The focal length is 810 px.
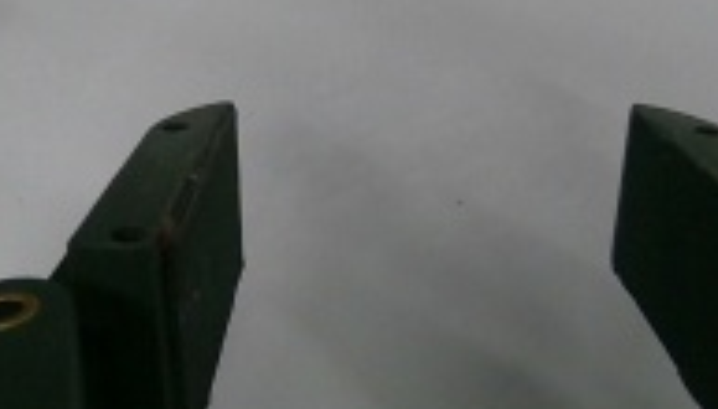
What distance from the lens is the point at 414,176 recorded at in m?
0.126

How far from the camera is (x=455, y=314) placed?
121 millimetres

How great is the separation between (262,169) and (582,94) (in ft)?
0.172

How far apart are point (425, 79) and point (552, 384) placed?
0.050 m

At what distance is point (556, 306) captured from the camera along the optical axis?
0.121m

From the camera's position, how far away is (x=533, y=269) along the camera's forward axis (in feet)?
0.401

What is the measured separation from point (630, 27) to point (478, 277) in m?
0.049

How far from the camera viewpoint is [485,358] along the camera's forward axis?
0.391 ft

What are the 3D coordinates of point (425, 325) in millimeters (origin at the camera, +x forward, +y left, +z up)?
(120, -10, -18)

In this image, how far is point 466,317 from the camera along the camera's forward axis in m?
0.121

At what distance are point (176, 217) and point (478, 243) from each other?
6.2 cm

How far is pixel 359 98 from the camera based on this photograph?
0.425 ft

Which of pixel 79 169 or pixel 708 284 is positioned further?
pixel 79 169

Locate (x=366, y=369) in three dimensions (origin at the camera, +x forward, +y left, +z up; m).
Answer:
(0.119, -0.001, -0.024)

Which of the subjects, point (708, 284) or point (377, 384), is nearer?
point (708, 284)

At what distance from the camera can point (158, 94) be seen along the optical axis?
0.428 feet

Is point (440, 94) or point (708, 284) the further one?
point (440, 94)

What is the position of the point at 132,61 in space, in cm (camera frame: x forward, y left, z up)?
(13.2, 3.7, 2.4)

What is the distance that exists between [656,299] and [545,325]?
0.107ft

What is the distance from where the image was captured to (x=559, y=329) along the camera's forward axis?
12.0 centimetres
